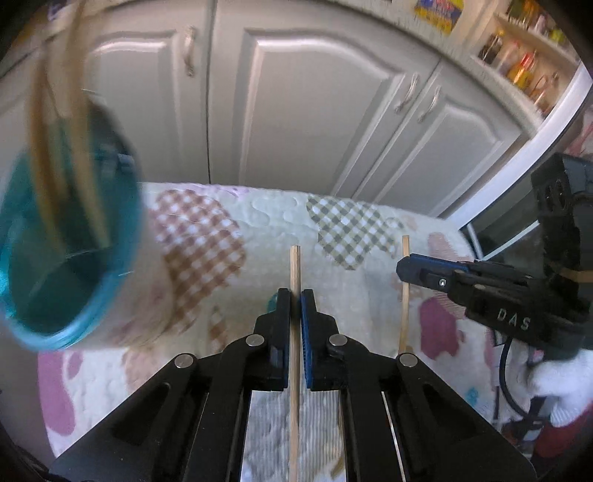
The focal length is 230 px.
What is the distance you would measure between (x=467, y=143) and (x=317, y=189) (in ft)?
1.65

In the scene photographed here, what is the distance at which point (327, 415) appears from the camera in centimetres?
15.9

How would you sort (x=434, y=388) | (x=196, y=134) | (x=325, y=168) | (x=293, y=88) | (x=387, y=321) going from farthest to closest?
(x=325, y=168) → (x=196, y=134) → (x=293, y=88) → (x=387, y=321) → (x=434, y=388)

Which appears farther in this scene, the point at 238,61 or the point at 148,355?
the point at 238,61

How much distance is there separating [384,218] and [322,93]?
1.018 feet

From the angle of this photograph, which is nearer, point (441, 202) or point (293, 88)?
point (293, 88)

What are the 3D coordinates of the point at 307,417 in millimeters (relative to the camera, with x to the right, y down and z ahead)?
(12, 152, 156)

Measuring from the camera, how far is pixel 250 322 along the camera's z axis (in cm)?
18.7

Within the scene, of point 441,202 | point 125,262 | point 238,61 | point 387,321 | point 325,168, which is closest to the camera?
point 125,262

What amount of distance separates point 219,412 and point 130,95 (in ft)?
1.89

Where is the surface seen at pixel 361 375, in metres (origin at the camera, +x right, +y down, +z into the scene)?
(0.022, 0.042, 0.062)

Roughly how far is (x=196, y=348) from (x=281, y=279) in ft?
0.33

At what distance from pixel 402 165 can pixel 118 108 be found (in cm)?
77.9

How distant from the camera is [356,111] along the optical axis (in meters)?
0.44

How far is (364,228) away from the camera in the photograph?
0.26 meters

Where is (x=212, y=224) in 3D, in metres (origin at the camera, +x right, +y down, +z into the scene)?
(-0.081, -0.018, 0.219)

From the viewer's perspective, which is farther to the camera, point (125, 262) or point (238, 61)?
point (238, 61)

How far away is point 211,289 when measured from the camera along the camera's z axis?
0.629ft

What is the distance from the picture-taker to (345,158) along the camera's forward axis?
57.6cm

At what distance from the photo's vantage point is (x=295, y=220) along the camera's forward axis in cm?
24.3

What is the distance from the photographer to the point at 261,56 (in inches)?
12.41

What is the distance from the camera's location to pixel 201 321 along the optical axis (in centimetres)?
17.7

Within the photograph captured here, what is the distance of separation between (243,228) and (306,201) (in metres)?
0.08
